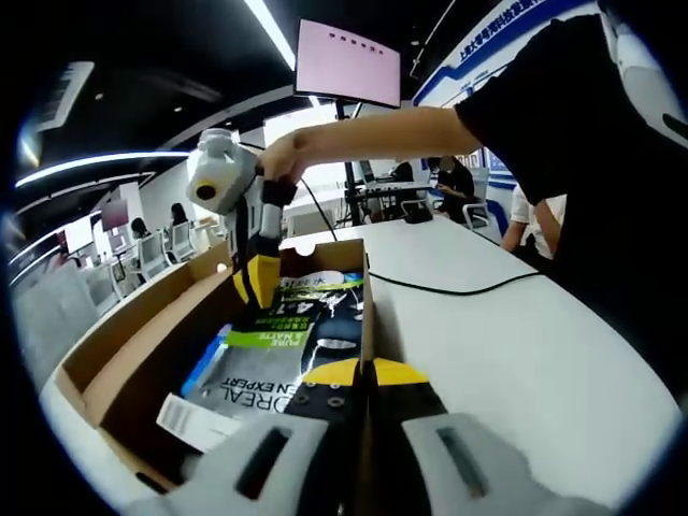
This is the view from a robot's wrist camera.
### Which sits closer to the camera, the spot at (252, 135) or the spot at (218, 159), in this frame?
the spot at (218, 159)

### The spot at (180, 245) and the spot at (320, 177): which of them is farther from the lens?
the spot at (320, 177)

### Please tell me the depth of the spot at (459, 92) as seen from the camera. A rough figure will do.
220 cm

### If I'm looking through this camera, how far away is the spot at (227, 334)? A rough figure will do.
17 cm

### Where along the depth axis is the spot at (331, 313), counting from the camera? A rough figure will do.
18 cm

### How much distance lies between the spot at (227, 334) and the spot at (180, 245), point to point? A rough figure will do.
358 cm

